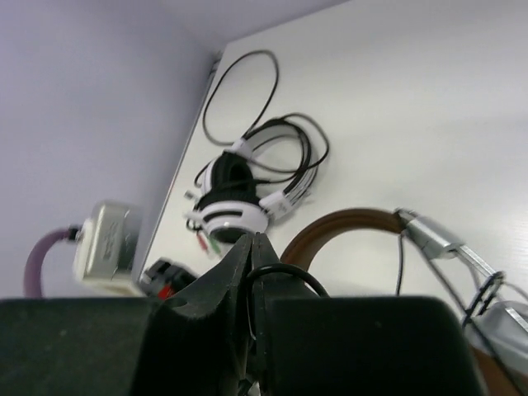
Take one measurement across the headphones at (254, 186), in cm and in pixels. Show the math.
Actual size ≈ 13.4 cm
Edge pixels: (226, 148), (278, 218)
Apparent size = √((278 - 226)² + (218 - 148)²) = 87 px
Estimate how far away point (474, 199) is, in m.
0.343
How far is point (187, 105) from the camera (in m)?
0.797
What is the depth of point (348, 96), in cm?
50.0
